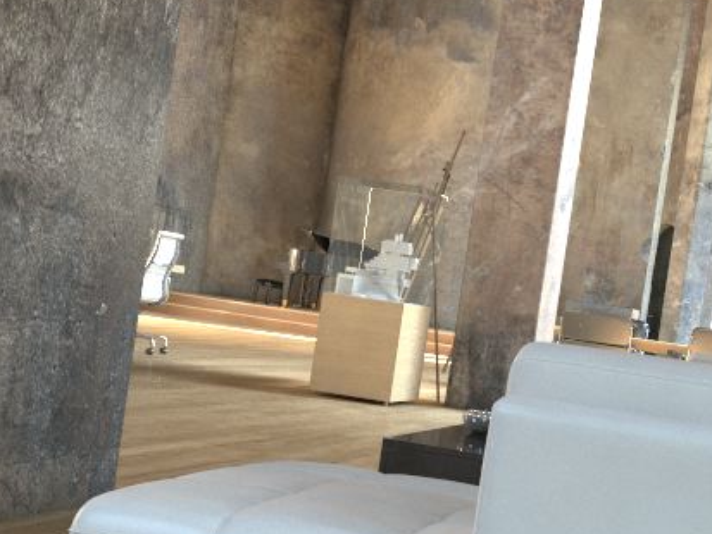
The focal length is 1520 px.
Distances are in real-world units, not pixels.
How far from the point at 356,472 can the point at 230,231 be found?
932 inches

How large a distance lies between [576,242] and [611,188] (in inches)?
30.0

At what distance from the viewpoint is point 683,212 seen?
668 inches

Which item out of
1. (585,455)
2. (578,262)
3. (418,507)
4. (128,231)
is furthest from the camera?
(578,262)

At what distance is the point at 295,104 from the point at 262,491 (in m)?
24.7

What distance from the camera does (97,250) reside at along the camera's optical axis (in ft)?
15.1

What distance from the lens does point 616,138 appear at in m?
18.0

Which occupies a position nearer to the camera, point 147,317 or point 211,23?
point 147,317

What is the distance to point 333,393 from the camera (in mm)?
11094

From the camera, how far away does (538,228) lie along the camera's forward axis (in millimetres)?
11204

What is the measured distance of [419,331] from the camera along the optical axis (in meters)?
11.0

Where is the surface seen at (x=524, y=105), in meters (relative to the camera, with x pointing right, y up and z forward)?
(1.26, 1.20, 11.29)

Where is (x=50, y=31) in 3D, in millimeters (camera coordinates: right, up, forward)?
(-795, 618, 4201)

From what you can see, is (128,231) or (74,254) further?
(128,231)

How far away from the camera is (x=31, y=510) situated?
4421 mm

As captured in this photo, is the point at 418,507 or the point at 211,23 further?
the point at 211,23

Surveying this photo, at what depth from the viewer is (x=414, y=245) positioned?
152 ft

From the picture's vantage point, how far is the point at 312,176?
27.6m

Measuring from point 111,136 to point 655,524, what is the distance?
2.65m

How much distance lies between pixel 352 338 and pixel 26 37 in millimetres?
6668

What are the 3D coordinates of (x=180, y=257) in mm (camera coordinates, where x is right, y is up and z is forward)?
(-2870, 137, 25857)

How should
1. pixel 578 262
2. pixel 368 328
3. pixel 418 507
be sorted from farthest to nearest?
pixel 578 262 → pixel 368 328 → pixel 418 507

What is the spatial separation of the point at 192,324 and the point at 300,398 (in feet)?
35.4
